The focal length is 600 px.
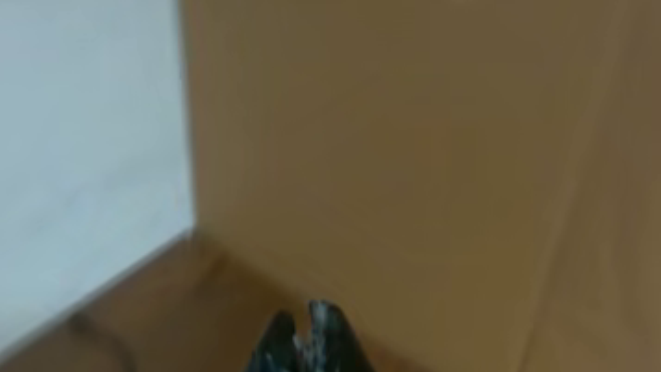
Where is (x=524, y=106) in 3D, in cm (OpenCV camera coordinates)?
(13.7, -5.7, 43.3)

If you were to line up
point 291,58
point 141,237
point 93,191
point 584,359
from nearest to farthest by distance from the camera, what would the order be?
point 584,359 → point 291,58 → point 93,191 → point 141,237

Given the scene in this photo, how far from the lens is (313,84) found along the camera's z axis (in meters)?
0.54

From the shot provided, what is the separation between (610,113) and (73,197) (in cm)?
49.4

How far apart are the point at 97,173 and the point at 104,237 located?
83mm

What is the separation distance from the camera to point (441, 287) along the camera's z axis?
55.4 centimetres

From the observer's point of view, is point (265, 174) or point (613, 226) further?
point (265, 174)

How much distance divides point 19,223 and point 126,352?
0.18m

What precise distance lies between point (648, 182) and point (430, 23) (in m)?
0.18

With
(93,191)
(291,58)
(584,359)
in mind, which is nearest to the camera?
(584,359)

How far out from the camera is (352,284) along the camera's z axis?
2.050 feet

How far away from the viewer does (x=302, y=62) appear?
538 millimetres

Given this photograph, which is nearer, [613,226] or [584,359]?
[613,226]

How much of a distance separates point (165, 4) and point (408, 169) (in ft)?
1.01

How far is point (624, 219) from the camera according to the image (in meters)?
0.43

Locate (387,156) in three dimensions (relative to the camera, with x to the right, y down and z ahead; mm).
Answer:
(49, -26, 527)

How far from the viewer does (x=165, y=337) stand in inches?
25.52

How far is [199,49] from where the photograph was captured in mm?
616

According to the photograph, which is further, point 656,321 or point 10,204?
point 10,204

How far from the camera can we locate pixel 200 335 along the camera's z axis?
2.142 feet

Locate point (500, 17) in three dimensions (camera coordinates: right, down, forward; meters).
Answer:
(0.116, -0.116, 0.416)

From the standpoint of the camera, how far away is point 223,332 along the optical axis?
0.66 metres

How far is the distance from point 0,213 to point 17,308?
0.371 ft
